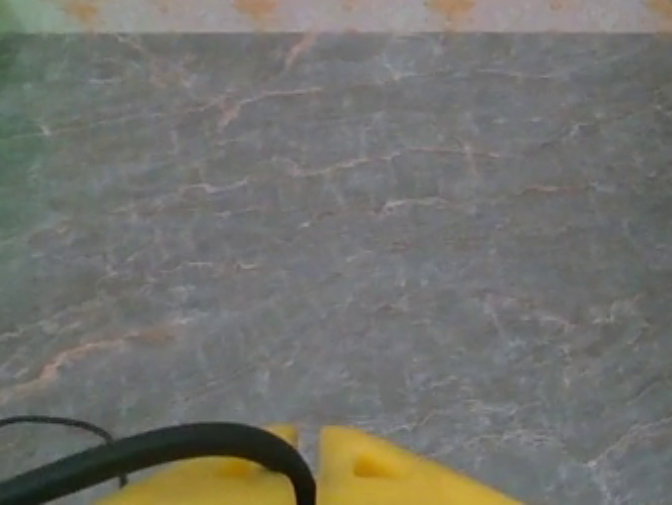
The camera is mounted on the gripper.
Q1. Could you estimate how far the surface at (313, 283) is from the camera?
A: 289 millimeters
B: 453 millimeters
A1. B: 453 millimeters

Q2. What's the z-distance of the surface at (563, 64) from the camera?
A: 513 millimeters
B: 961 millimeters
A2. A: 513 millimeters

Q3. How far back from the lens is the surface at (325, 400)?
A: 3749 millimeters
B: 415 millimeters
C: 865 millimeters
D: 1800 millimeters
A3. B: 415 millimeters

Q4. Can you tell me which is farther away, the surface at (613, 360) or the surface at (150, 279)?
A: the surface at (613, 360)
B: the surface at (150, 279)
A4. B: the surface at (150, 279)

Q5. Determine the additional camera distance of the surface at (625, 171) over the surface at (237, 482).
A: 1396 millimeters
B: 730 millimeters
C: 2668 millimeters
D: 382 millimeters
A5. D: 382 millimeters

